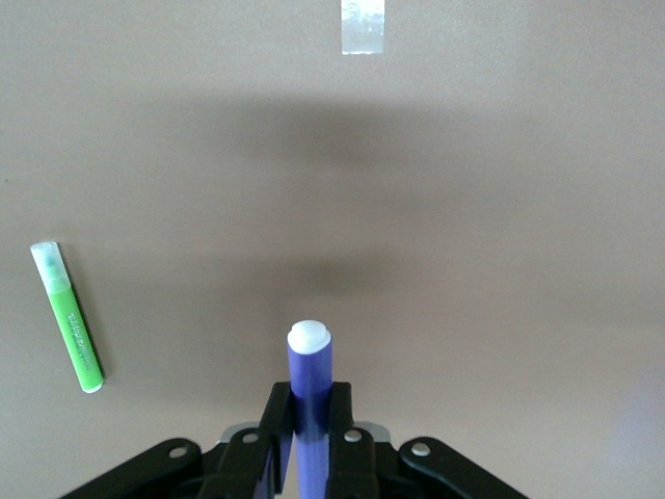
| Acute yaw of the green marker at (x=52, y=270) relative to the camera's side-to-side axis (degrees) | 87° |
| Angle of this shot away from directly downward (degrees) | 25° |
